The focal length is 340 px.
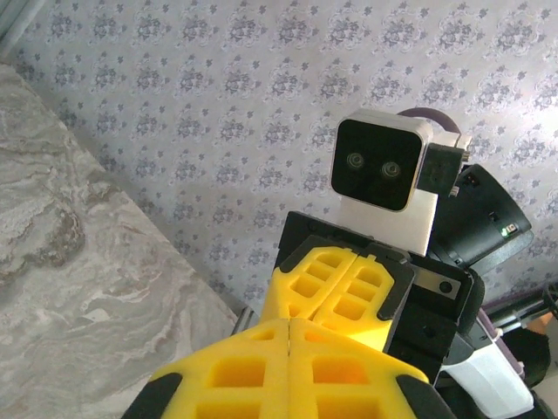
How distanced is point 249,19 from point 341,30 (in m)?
0.157

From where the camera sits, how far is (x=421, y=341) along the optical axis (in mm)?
170

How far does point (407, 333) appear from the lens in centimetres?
17.3

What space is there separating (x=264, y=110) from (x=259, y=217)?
0.211 meters

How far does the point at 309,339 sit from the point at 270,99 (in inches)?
23.15

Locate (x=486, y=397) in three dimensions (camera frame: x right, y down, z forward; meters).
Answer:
(0.224, 0.206, 0.371)

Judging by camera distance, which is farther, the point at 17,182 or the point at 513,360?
the point at 17,182

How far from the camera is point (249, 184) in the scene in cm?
67.8

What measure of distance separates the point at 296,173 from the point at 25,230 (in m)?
0.434

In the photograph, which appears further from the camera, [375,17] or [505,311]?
[505,311]

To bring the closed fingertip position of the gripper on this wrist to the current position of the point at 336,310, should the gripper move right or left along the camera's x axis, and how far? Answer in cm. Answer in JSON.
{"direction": "right", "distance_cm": 1.9}

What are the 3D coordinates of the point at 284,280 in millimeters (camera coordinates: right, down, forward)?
(1, 28, 137)

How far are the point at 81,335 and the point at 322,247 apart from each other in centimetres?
41.4

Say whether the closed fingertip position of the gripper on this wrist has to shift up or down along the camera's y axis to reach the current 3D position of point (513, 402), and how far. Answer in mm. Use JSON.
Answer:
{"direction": "down", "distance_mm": 177}

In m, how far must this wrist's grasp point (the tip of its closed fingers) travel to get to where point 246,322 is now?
0.668

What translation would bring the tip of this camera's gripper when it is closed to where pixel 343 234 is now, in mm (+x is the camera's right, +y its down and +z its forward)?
(31, -22, 90)

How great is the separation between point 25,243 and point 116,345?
7.06 inches

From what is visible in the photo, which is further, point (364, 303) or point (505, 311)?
point (505, 311)

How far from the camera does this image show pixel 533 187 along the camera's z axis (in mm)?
598

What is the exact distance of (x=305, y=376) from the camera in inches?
2.45

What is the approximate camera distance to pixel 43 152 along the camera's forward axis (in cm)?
55.3

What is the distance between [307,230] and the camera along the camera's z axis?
0.191 metres

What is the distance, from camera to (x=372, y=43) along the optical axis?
1.853 ft

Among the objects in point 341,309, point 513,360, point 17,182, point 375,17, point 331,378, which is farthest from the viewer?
point 375,17

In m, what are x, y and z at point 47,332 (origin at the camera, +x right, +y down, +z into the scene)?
(-0.282, 0.146, 0.404)

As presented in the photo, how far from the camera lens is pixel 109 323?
18.66 inches

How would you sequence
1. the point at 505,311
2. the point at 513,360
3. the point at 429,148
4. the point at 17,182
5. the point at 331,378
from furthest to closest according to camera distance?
the point at 505,311 > the point at 17,182 > the point at 513,360 > the point at 429,148 > the point at 331,378
